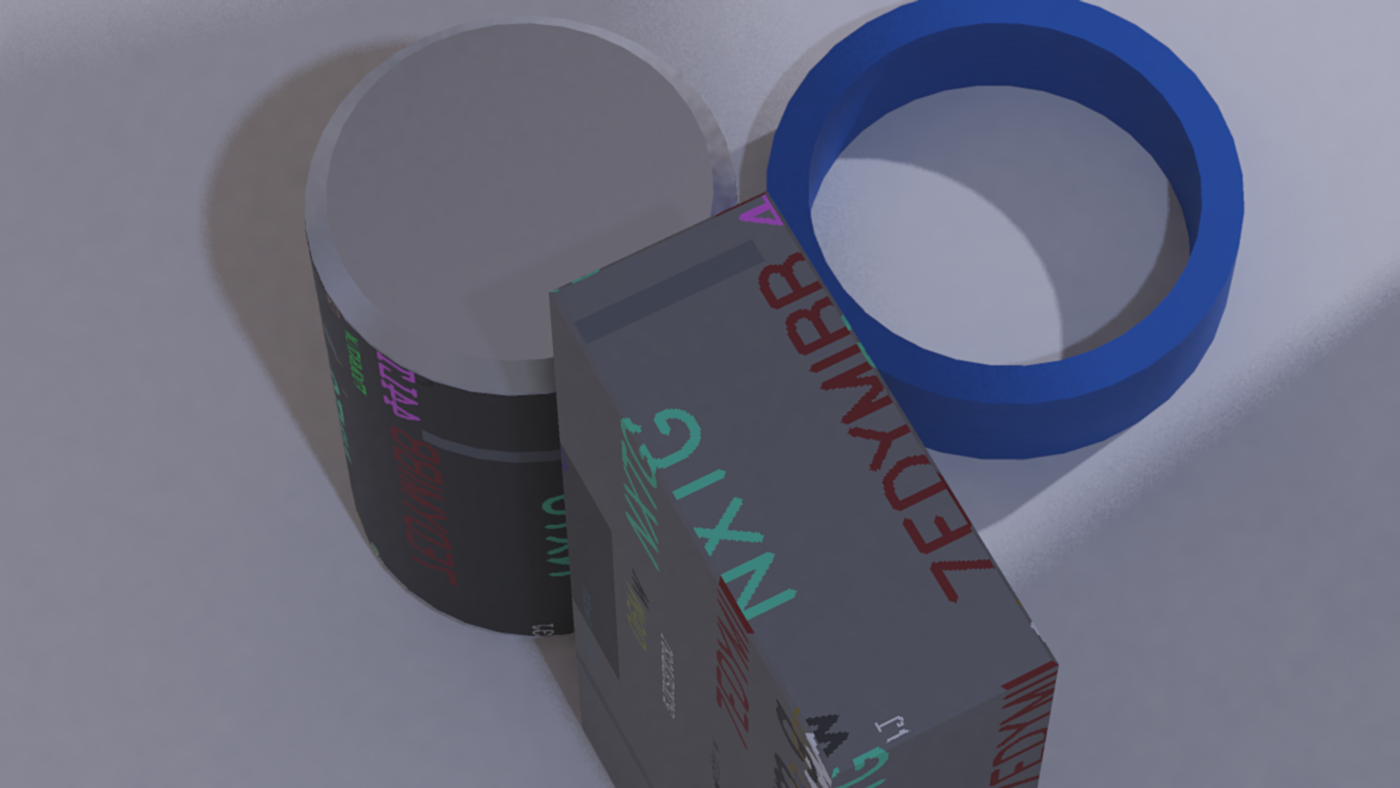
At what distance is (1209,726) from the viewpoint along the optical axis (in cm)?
80.8

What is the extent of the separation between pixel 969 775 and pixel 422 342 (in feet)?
0.432

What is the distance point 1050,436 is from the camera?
0.826 m

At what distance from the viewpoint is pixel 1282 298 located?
0.849 meters

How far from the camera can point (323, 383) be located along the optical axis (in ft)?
2.760

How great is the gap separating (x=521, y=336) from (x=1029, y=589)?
0.143 m

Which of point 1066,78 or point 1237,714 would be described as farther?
point 1066,78

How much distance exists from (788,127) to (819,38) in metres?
0.043

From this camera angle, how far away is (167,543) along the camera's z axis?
2.709 ft

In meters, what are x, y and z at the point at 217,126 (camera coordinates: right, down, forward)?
(-0.097, -0.054, 0.868)

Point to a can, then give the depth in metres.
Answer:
[466,274], 0.727 metres

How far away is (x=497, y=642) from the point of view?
81.6cm

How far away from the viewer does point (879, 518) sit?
0.636 metres

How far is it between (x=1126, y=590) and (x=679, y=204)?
140mm

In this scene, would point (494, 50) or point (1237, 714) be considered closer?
point (494, 50)

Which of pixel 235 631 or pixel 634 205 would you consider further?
pixel 235 631

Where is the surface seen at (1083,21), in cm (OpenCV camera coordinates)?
(7.5, -7.3, 85.0)

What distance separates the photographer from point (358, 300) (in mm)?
726
